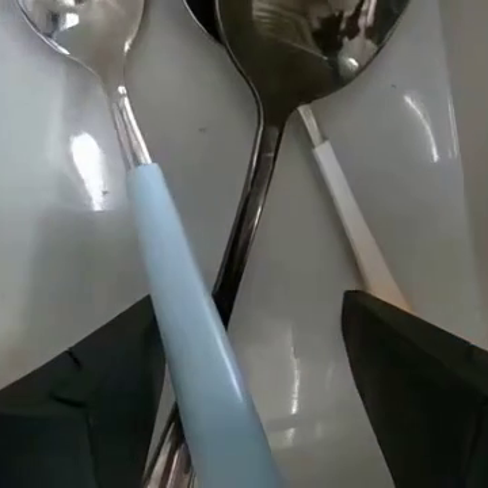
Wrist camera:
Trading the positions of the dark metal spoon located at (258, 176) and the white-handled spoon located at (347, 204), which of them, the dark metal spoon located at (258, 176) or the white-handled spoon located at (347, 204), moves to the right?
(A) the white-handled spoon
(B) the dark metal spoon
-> B
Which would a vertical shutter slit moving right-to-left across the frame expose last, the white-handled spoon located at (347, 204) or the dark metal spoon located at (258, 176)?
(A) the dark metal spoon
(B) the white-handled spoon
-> A
